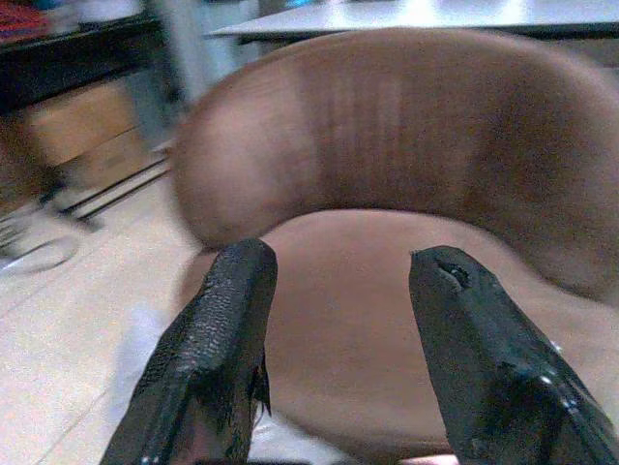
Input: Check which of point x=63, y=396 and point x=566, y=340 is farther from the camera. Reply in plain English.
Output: Probably point x=63, y=396.
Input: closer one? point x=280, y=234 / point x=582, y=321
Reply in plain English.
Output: I'd say point x=582, y=321.
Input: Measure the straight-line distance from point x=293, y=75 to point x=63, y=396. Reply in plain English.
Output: approx 965 millimetres
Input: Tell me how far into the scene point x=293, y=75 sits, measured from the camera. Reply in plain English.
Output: Looks like 843 millimetres.
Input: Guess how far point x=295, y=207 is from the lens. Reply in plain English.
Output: Approximately 892 millimetres.
